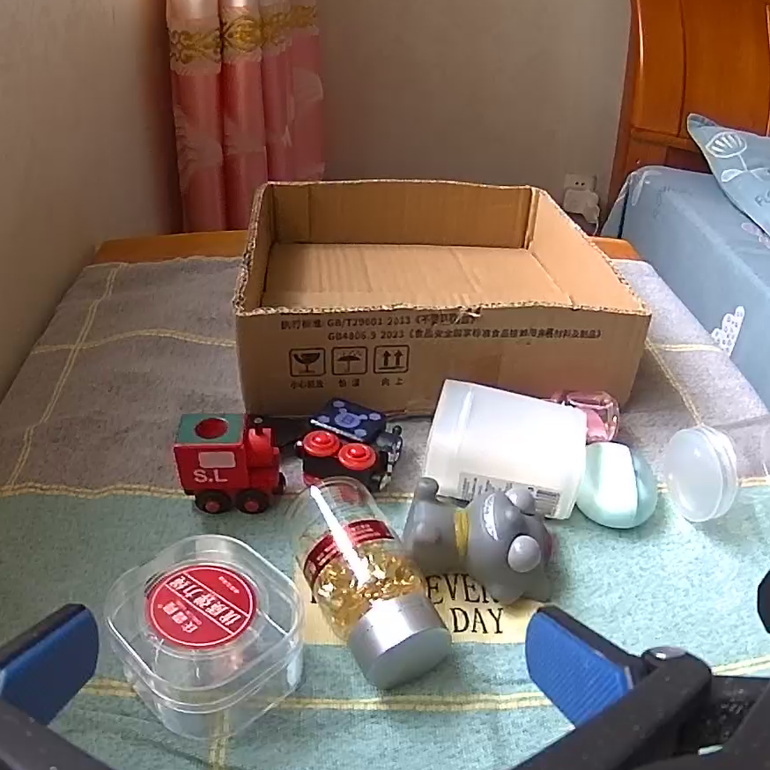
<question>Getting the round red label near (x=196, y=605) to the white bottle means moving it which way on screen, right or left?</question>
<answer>right</answer>
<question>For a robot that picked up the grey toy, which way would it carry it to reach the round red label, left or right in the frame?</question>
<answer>left</answer>
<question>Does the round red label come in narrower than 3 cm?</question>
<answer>no</answer>
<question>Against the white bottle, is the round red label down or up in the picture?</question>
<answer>down</answer>
